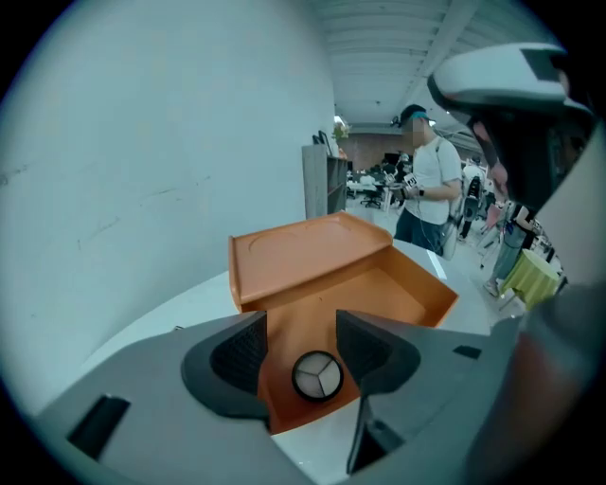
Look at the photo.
[request] What's the distance from my viewpoint to the surface at column 177, row 323? [cm]
[reply] 16.5 centimetres
[request] Along the camera's optical axis, how much farther is the surface at column 314, row 225 than the surface at column 242, row 274? [cm]
[reply] 10.0 centimetres
[request] What is the true 3D distance from the surface at column 177, row 323 to the surface at column 242, row 274? [cm]
[reply] 15.5 centimetres
